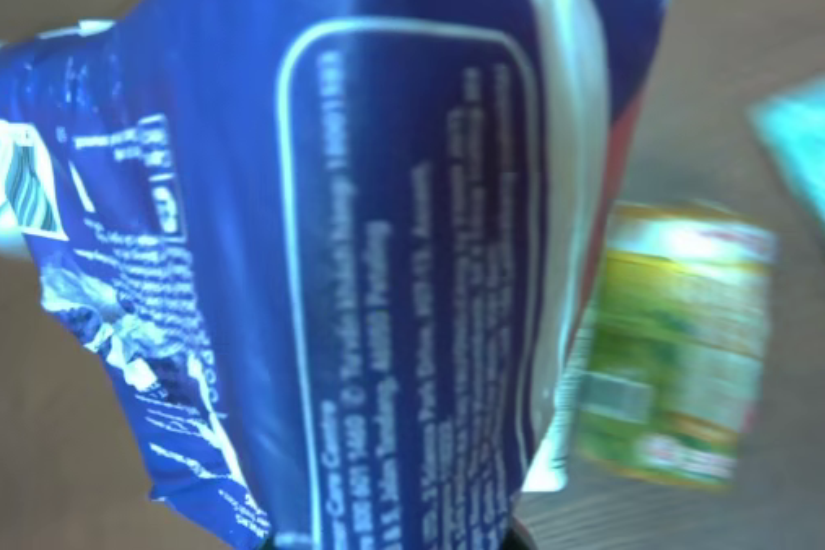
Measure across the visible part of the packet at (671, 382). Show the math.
Physical span ≈ 12.4 cm
Edges: (657, 480), (698, 205)
Span in the image = √((698 − 657)² + (480 − 205)²) = 278 px
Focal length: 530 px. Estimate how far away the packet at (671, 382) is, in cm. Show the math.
Distance from the camera = focal length × physical span ÷ span in the image = 530 × 12.4 ÷ 278 = 23.6 cm
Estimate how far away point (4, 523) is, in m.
0.475
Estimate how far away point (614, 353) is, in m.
0.249
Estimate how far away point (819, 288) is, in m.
0.254
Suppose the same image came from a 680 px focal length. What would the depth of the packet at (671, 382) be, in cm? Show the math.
Distance from the camera = focal length × physical span ÷ span in the image = 680 × 12.4 ÷ 278 = 30.3 cm
